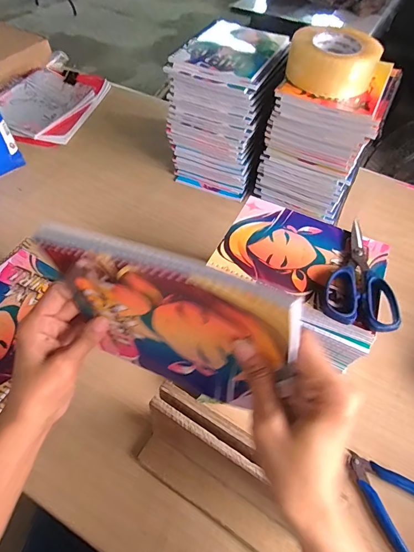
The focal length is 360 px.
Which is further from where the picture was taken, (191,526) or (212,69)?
(212,69)

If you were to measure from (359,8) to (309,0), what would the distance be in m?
0.34

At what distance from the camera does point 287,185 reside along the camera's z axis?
0.68 metres

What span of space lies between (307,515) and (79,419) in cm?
30.9

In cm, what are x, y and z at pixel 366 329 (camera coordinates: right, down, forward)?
(17.2, 5.8, 38.4)

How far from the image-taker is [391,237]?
0.69m

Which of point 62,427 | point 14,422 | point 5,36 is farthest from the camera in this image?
point 5,36

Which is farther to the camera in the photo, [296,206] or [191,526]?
[296,206]

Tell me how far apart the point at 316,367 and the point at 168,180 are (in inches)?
25.48

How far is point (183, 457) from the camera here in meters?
0.41

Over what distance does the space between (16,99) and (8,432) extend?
855mm

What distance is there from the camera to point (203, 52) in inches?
23.86

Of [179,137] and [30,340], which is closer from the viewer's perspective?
[30,340]

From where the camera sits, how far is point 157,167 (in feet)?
2.62

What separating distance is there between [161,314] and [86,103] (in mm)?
846

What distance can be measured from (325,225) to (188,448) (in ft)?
1.10

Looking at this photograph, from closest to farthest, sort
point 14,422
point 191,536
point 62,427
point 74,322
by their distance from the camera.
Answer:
point 14,422, point 74,322, point 191,536, point 62,427

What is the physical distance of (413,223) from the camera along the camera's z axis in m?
0.71

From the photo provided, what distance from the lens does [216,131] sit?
0.64 m

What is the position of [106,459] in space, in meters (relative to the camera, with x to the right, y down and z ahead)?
(-0.118, 0.215, 0.416)

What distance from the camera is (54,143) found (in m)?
0.83

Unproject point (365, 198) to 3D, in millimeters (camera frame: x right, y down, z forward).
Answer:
(331, -162, 743)

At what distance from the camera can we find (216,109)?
2.001 ft
